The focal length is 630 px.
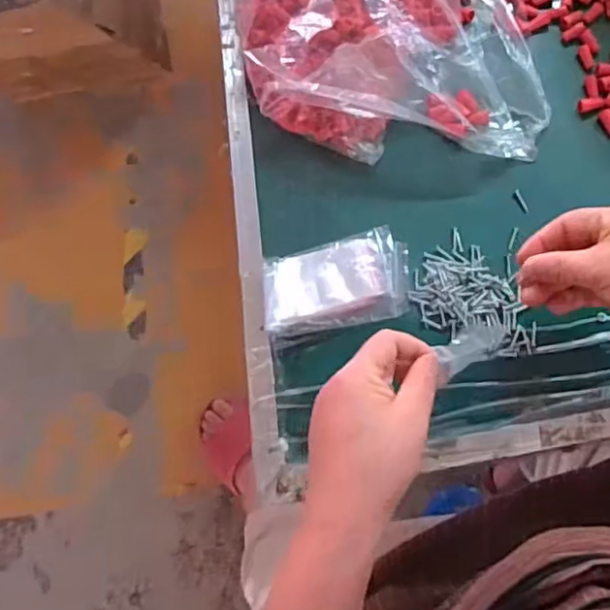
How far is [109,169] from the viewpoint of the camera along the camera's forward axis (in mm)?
1600

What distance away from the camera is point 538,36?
54.9 cm

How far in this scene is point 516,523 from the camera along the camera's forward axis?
562 mm

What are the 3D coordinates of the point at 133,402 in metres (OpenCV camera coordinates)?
(-0.315, 0.168, 1.350)

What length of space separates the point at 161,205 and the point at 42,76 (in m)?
0.361

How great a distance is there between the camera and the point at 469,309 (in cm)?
50.8

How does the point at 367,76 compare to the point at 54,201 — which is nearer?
the point at 367,76

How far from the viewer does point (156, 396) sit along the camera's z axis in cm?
135.4

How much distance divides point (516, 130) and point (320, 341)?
0.253m

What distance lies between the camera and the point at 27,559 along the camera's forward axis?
1352mm

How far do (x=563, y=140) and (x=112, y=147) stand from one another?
4.280ft

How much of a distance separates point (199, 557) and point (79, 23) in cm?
97.7

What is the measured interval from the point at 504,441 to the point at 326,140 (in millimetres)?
295

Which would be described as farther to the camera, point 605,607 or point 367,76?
point 367,76

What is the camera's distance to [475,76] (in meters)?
0.530

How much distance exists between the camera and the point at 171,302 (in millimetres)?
1401

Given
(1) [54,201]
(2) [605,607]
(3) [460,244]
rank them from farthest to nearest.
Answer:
1. (1) [54,201]
2. (3) [460,244]
3. (2) [605,607]

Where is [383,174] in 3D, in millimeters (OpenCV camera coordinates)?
(72, -120, 550)

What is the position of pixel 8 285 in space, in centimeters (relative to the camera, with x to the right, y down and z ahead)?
(-64.9, -6.9, 156.9)

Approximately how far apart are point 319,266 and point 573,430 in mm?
238

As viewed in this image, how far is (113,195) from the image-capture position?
1616mm

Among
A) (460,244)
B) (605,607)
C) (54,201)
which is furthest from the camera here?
(54,201)
